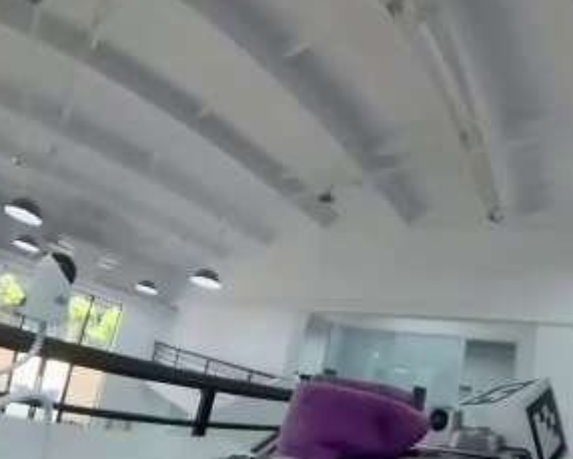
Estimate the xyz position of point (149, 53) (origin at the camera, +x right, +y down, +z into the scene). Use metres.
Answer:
(-1.419, -2.018, 3.083)

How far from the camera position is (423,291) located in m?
4.338

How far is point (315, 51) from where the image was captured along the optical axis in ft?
9.091

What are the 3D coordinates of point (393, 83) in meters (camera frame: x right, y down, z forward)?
(1.017, -1.411, 2.869)

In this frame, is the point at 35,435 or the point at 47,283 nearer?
the point at 47,283

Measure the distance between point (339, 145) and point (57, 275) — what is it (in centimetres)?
337.2

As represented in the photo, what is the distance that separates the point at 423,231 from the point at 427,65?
294.0 centimetres

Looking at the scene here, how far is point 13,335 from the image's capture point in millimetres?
718

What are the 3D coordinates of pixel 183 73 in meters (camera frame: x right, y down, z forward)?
(-1.109, -1.830, 3.323)

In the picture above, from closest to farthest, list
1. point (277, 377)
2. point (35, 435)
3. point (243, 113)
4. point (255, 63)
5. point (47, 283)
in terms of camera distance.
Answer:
point (47, 283)
point (35, 435)
point (255, 63)
point (243, 113)
point (277, 377)

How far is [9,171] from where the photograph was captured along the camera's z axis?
4.758m

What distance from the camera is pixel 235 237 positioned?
6855mm

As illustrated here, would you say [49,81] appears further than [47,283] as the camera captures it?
Yes

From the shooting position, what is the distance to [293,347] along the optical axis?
5389mm

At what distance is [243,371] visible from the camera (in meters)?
5.537

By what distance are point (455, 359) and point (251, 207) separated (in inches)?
186.19

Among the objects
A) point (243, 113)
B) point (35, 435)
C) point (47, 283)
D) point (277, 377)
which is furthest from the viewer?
point (277, 377)

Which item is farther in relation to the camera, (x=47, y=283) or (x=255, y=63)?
(x=255, y=63)

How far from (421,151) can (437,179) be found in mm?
537

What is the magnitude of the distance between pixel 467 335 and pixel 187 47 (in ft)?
19.869

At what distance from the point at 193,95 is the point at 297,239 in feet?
11.582

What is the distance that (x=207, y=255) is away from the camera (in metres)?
7.510

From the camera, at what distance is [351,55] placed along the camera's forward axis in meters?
2.721
